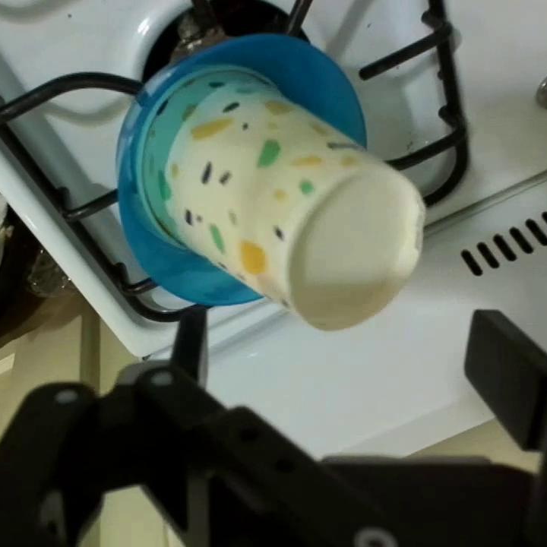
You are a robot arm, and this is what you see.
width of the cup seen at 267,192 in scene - 6.2 centimetres.
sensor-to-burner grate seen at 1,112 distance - 24.6 centimetres.
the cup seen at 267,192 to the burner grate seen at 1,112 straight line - 14.0 centimetres.
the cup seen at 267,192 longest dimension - 11.6 centimetres.
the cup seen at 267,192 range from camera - 17.8 centimetres.
